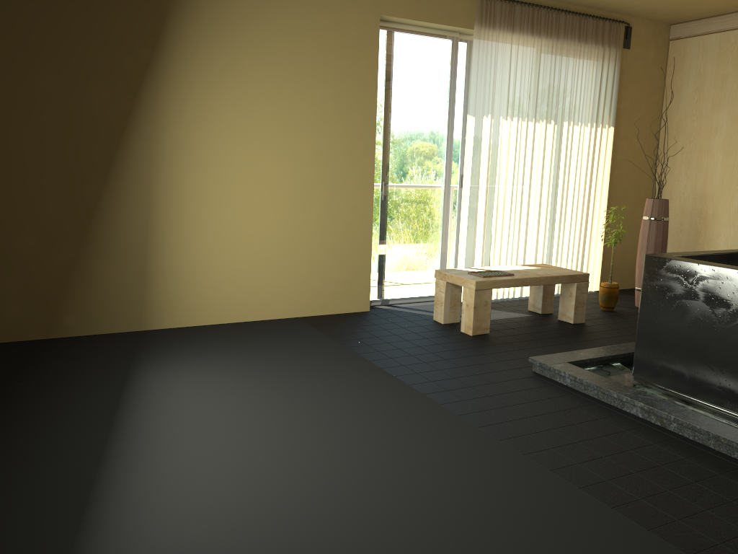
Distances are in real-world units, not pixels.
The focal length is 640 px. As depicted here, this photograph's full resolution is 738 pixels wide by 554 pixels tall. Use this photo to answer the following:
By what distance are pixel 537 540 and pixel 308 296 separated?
313 cm

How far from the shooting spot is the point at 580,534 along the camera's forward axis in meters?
2.12

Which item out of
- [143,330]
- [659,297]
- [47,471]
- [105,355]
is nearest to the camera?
[47,471]

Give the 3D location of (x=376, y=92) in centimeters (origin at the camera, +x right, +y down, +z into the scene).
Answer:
(6, -135, 496)

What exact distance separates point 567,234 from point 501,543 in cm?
444

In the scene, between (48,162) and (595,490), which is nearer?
(595,490)

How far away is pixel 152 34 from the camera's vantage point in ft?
13.6

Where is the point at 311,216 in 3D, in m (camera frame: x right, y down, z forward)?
(-0.44, -0.38, 4.87)

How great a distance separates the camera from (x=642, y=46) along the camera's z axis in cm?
622

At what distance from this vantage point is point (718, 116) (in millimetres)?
5956

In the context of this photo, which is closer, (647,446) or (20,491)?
(20,491)

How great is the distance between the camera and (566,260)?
20.2 ft

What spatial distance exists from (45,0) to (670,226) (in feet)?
18.9

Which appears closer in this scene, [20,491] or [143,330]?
[20,491]

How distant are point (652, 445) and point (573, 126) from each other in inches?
148

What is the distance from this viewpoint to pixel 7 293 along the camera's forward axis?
399 cm

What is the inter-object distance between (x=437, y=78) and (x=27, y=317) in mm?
3606

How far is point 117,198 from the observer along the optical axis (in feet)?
13.8

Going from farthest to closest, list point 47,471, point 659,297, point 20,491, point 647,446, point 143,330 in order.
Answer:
point 143,330 → point 659,297 → point 647,446 → point 47,471 → point 20,491

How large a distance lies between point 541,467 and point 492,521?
50cm

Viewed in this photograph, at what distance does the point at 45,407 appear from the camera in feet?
9.93

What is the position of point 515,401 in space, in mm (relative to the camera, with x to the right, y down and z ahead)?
(761, 695, 3314)

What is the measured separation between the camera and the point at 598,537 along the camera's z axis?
2.11 metres
